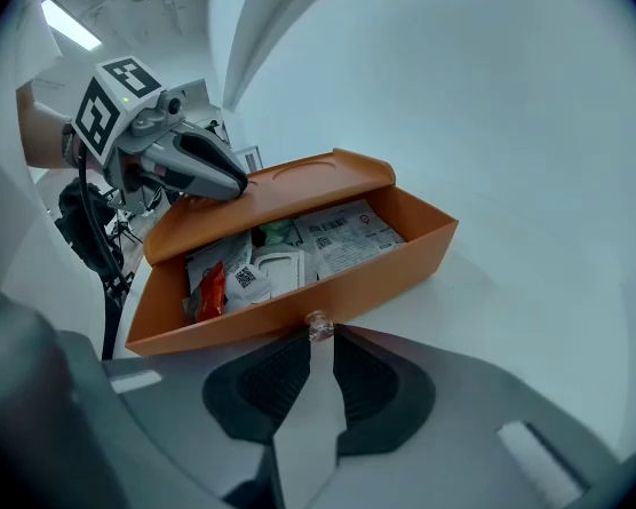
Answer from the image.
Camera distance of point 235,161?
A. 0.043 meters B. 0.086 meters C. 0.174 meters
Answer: C
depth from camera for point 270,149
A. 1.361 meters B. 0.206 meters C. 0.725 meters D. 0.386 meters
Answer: A
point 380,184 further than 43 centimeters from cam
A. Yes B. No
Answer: B
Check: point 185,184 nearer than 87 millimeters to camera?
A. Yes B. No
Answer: B
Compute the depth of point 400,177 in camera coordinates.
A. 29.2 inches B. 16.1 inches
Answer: B
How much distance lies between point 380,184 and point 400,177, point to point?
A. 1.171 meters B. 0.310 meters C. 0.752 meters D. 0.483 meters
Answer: B
